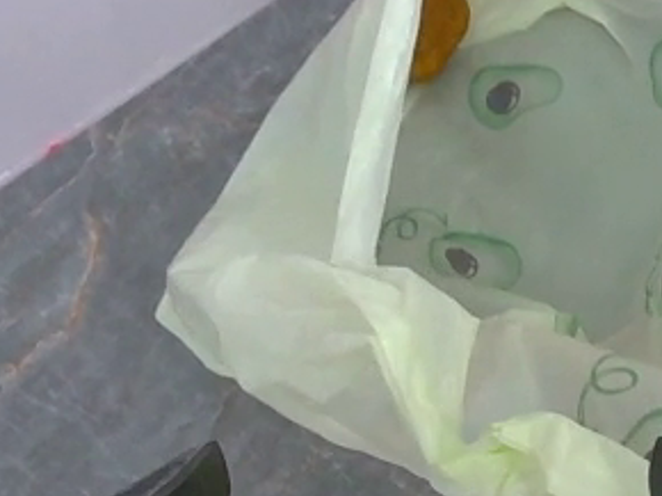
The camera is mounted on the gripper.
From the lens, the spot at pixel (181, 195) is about 23 inches away.
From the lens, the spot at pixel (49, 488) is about 21 inches away.
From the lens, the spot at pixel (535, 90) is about 22 inches away.
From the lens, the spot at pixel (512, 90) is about 22 inches away.
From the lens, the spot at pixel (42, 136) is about 24 inches away.
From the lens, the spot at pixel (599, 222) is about 20 inches away.
